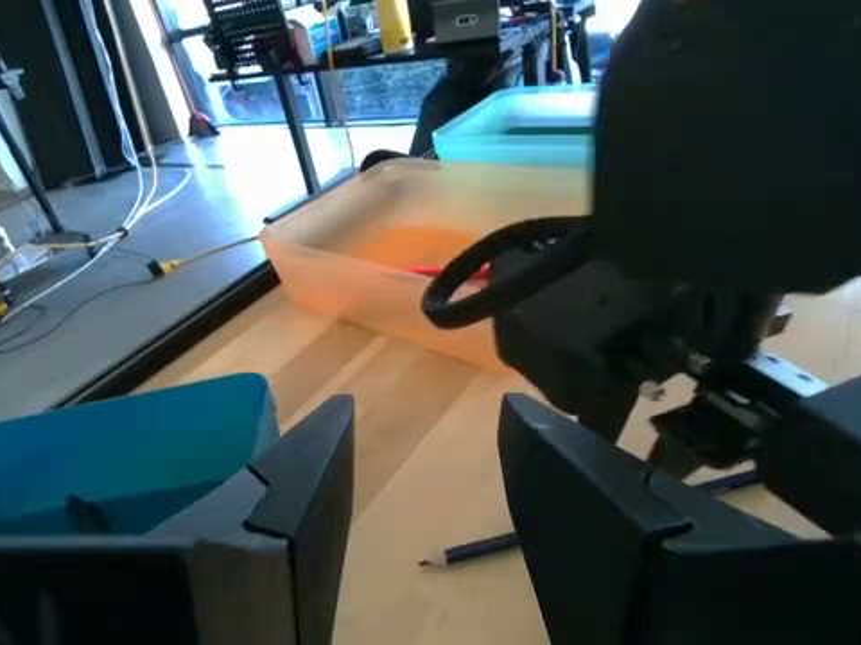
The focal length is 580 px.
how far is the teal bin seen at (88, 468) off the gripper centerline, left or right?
Should be 18.4 centimetres to the left.
